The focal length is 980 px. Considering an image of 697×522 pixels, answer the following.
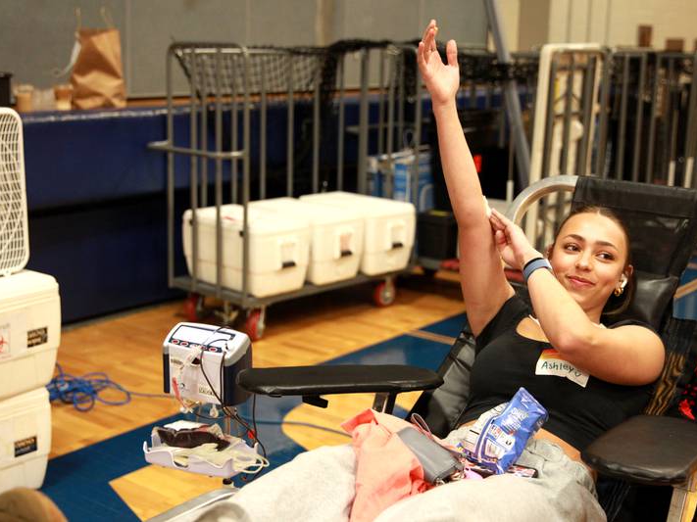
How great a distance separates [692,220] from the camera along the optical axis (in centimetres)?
237

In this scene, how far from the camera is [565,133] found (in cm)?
482

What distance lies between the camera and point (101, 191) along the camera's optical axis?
4.32 metres

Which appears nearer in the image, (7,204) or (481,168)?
(7,204)

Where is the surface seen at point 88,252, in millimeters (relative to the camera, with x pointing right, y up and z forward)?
(-1193, 41, 4517)

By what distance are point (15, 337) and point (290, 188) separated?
2348 mm

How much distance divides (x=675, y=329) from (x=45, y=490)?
1.83 m

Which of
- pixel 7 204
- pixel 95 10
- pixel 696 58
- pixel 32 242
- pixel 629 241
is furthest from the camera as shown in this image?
pixel 696 58

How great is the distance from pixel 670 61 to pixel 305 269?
286 centimetres

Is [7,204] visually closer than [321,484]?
No

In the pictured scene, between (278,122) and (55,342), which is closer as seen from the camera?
(55,342)

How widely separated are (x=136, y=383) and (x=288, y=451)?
0.87 metres

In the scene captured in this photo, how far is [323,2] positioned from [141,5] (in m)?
1.60

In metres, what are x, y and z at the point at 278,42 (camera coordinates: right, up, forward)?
(-0.44, 1.38, 6.21)

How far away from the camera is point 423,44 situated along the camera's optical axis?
2141mm

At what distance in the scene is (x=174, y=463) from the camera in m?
1.93

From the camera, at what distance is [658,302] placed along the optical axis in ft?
7.61

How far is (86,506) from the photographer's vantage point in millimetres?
2769

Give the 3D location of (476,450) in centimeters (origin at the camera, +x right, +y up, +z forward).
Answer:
(26, -38, 196)

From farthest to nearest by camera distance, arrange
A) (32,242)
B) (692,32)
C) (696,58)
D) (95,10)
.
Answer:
(692,32) → (696,58) → (95,10) → (32,242)

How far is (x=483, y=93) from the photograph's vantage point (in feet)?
21.9

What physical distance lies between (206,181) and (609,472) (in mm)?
3164

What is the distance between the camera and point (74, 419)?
134 inches
